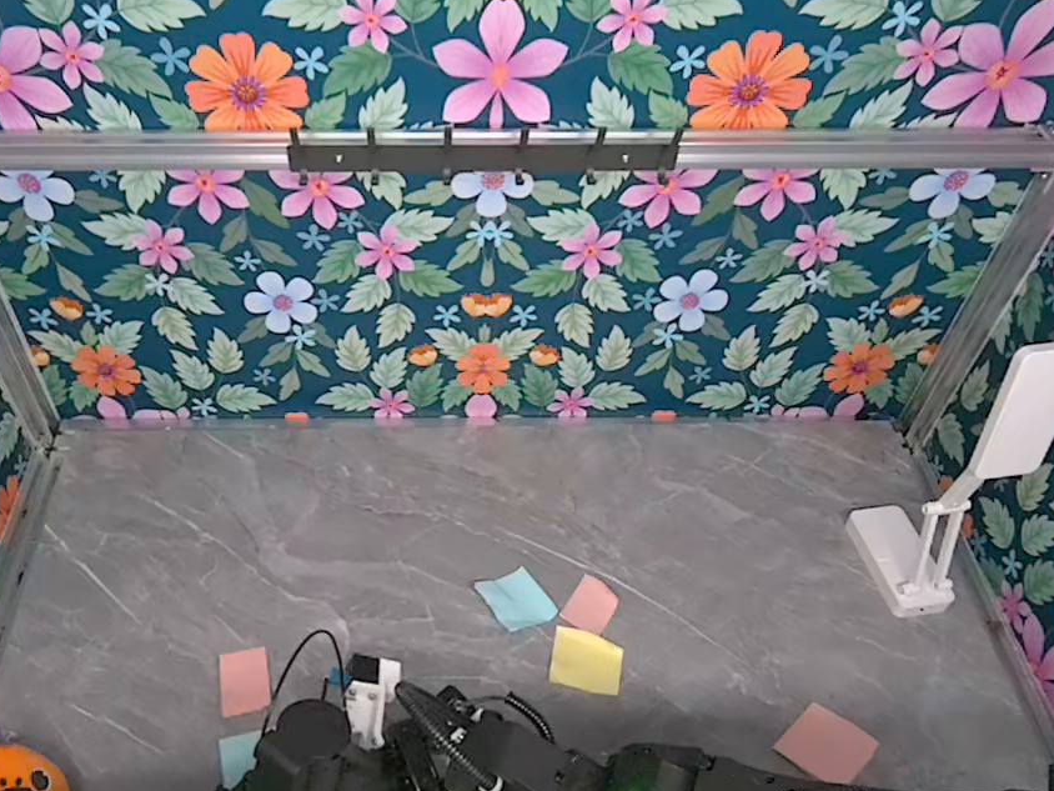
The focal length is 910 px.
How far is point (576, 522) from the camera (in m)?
1.13
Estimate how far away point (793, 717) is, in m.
0.96
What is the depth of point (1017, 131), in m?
0.95
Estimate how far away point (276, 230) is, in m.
1.04
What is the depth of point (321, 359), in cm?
118.3
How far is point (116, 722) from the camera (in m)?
0.96
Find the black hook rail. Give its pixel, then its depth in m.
(374, 155), 0.936 m
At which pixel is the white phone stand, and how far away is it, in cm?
(1039, 381), 81.6 cm
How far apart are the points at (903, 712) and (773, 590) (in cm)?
18.5
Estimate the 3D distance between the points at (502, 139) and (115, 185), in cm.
42.1
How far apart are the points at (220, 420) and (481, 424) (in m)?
0.36
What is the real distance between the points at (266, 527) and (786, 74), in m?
0.75
